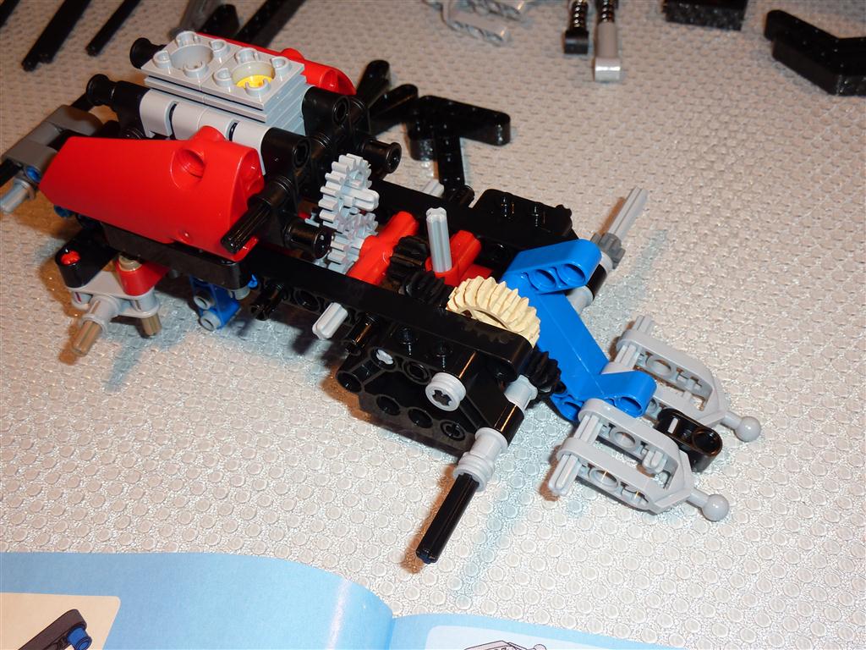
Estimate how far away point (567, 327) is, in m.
0.224
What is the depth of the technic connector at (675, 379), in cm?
24.6
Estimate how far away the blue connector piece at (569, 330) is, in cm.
23.2
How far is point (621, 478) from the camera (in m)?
0.222
